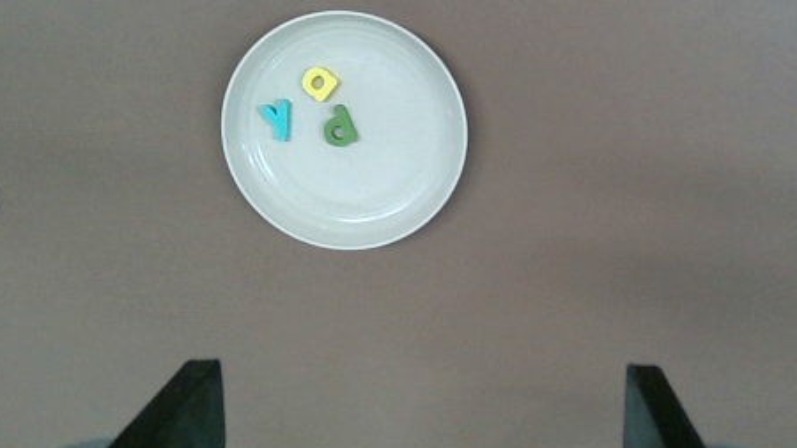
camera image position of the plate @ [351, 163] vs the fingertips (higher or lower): higher
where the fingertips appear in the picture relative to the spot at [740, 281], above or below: below
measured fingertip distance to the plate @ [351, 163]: 0.428 m
